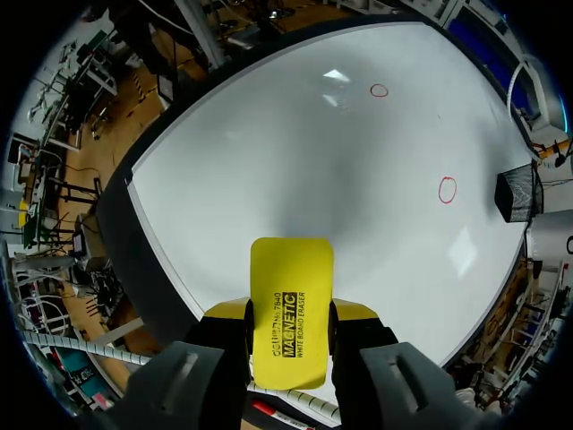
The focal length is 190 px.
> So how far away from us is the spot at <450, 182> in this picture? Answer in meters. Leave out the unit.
0.187
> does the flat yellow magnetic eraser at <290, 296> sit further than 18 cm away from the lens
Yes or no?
No.
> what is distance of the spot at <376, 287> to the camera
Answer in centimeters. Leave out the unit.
18.8
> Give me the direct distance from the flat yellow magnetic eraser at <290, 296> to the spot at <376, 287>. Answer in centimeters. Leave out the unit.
13.8
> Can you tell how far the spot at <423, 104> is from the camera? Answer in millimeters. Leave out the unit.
195
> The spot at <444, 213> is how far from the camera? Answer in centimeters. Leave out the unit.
18.6
